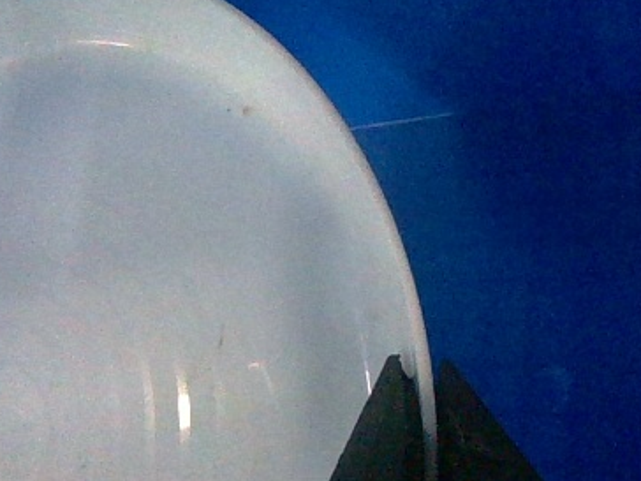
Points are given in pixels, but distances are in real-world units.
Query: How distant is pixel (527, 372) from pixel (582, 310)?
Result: Approximately 0.039 m.
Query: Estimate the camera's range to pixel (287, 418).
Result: Approximately 0.111 m.
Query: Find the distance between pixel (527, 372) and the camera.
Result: Approximately 0.324 m.
